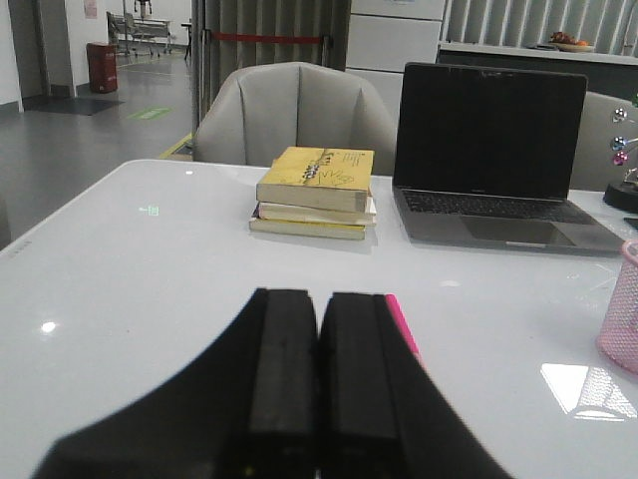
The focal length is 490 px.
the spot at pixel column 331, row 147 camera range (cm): 118.9
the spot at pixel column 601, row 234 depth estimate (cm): 70.4
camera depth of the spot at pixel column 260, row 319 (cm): 10.0
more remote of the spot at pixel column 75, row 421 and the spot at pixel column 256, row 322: spot at pixel column 75, row 421
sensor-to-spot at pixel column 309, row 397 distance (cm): 7.8
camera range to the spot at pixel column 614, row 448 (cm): 34.4
